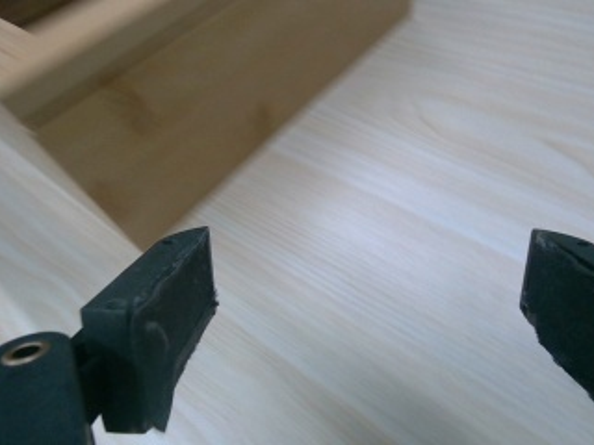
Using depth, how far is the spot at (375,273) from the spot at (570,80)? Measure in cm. 16.0 cm.
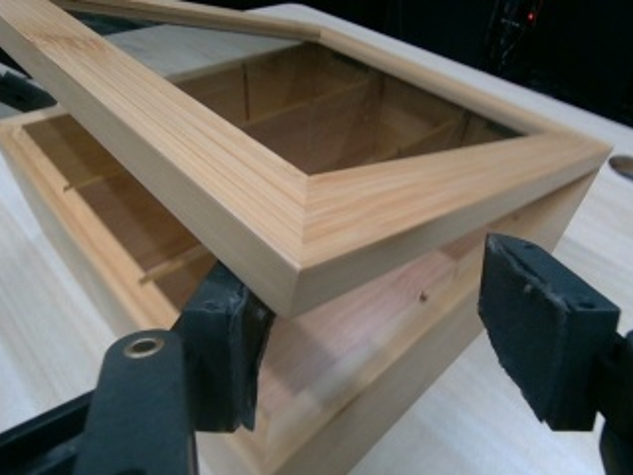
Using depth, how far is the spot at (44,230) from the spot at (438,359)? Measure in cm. 23.8 cm.
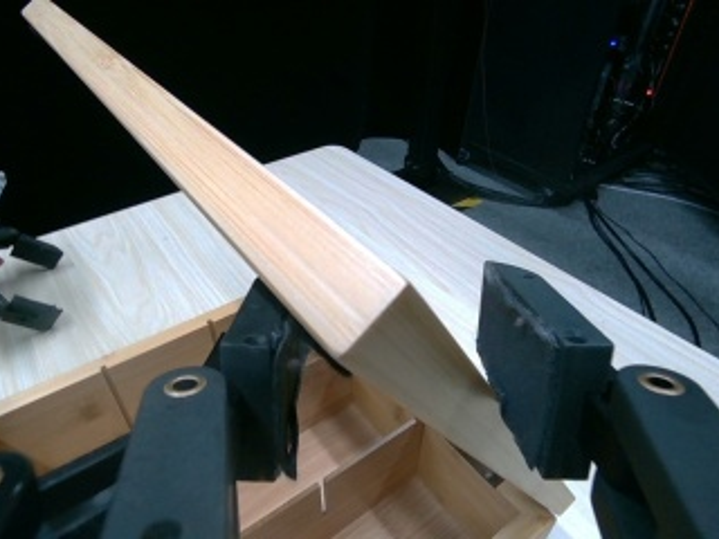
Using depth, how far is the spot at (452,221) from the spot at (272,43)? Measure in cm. 92.3 cm.
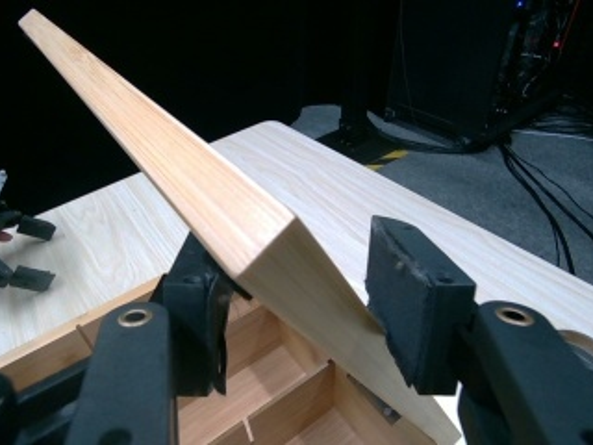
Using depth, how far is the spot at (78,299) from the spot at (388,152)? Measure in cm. 147.5 cm.
